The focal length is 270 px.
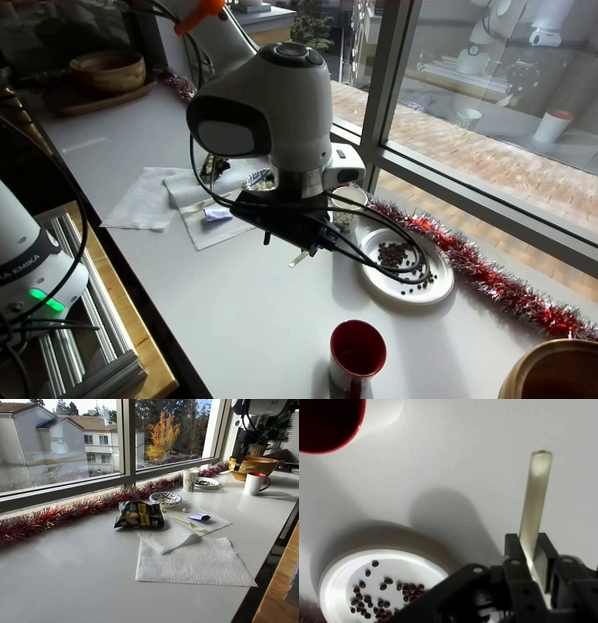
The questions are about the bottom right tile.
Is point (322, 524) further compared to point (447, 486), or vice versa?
point (322, 524)

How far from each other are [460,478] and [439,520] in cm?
6.1

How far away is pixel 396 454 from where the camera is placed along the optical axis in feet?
1.022

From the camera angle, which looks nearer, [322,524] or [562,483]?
[562,483]

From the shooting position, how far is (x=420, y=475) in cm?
31.6

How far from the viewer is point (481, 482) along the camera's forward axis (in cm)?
30.6

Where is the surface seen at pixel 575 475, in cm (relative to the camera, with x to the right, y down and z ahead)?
(14.0, -3.9, 28.3)

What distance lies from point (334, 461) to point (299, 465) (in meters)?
0.044

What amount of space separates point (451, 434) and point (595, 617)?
246mm

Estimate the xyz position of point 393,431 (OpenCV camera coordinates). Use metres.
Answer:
(-0.059, -0.086, 0.302)

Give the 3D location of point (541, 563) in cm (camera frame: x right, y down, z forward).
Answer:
(5.2, 3.0, 14.4)

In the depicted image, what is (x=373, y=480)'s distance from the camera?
328mm

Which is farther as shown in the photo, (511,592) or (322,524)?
(322,524)

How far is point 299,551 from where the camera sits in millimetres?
388

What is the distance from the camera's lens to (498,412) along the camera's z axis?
0.897 feet

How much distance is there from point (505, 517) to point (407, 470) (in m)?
0.128

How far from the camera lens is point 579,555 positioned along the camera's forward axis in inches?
12.56

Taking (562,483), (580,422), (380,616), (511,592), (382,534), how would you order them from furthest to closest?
(380,616), (382,534), (562,483), (580,422), (511,592)

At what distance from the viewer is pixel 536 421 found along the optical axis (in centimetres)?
26.9

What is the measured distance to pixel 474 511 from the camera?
322 millimetres

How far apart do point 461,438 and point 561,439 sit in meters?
0.106

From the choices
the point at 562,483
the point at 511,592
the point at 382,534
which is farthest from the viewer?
the point at 382,534

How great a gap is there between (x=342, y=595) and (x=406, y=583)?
0.322 feet
